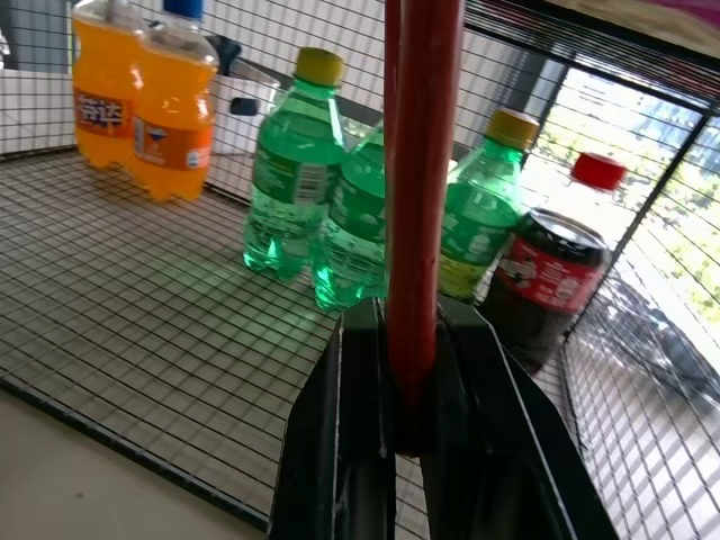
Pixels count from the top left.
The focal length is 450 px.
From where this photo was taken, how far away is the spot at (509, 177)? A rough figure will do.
29 cm
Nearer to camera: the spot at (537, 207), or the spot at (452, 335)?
the spot at (452, 335)
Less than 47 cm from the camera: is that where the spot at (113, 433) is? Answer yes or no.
yes
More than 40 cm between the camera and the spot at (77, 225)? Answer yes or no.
no
